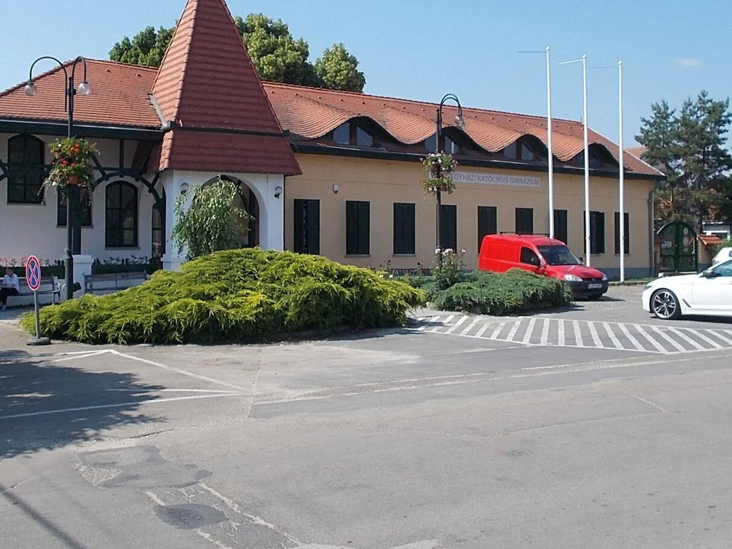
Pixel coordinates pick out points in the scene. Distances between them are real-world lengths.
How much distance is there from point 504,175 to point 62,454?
30219 mm

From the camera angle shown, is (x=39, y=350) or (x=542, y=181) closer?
(x=39, y=350)

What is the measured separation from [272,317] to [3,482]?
10.4 meters

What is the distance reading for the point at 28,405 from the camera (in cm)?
1077

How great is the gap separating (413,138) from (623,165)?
1184 centimetres

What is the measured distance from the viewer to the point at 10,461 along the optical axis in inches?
309

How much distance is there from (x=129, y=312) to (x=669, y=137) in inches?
2100

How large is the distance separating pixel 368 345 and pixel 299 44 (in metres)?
34.6

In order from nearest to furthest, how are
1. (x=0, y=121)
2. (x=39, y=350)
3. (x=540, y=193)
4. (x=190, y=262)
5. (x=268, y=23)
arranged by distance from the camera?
(x=39, y=350)
(x=190, y=262)
(x=0, y=121)
(x=540, y=193)
(x=268, y=23)

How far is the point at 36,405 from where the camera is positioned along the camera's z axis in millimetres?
10749

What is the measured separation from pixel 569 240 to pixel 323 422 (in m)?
31.0

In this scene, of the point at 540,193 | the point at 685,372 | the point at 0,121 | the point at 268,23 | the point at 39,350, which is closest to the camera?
the point at 685,372

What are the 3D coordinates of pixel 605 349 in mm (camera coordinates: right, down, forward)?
(4271, 1326, 15985)

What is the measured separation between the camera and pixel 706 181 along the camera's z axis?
61.1m

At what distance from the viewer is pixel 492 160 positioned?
36.1 meters

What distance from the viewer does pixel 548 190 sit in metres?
36.7

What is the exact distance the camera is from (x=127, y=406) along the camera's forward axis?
35.0 feet

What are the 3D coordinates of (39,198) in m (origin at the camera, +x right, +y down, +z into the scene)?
(-9.81, -2.27, 25.99)

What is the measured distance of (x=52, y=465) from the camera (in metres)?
7.70

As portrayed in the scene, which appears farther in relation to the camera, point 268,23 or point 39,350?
point 268,23

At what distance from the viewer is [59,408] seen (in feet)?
34.5

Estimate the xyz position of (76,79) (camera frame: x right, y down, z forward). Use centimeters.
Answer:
(-946, -637, 2803)

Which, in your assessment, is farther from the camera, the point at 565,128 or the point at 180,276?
the point at 565,128
